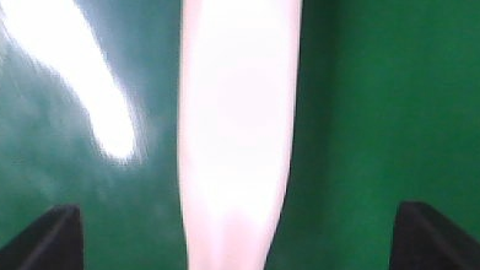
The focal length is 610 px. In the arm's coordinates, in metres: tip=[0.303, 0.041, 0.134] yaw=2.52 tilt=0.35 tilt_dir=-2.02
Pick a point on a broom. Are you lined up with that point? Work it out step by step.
Broom: at (237, 104)
Spot straight below the gripper: (247, 184)
Offset right in the image ~ -0.004 m
Offset up in the image ~ 0.026 m
Image right, in the arm's axes = (cos(yaw), sin(yaw)) = (cos(2.52), sin(2.52)) = (-0.813, 0.582)
Image up, in the arm's axes = (-sin(yaw), cos(yaw)) = (-0.582, -0.813)
Move = offset right * image right + offset up * image up = -0.004 * (-0.813, 0.582) + 0.026 * (-0.582, -0.813) = (-0.012, -0.023) m
Target = tip + move = (0.303, 0.041) + (-0.012, -0.023) = (0.291, 0.018) m
Length of the move = sqrt((-0.012)**2 + (-0.023)**2) = 0.026 m
Lined up (within 0.02 m)? 0.026 >= 0.02, so no
